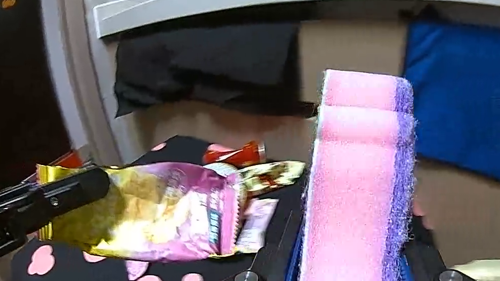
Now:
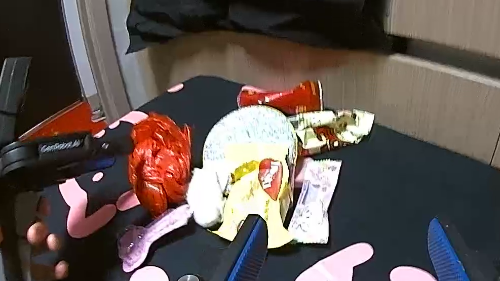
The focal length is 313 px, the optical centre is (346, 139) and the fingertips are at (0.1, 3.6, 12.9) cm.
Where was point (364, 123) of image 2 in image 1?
[296, 169]
